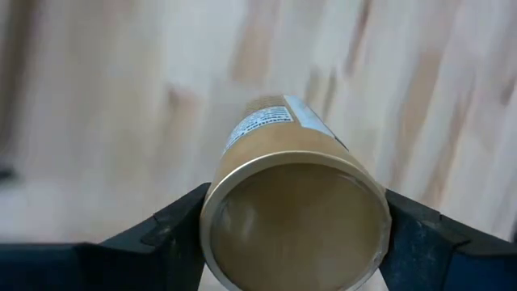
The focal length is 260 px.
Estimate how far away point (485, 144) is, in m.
0.28
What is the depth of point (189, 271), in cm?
7.5
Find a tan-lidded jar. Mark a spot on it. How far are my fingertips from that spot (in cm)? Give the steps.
Where the fingertips would meet: at (284, 193), depth ≈ 11.0 cm
Tan-lidded jar: at (295, 222), depth ≈ 8.2 cm
Forward = object depth − fingertip depth = 8.2 − 11.0 = -2.8 cm
Right of the fingertips ≈ 0.1 cm
Down from the fingertips ≈ 0.4 cm
Distance = √(forward² + right² + down²) = √((-2.8)² + 0.1² + 0.4²) = 2.8 cm
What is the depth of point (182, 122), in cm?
25.1
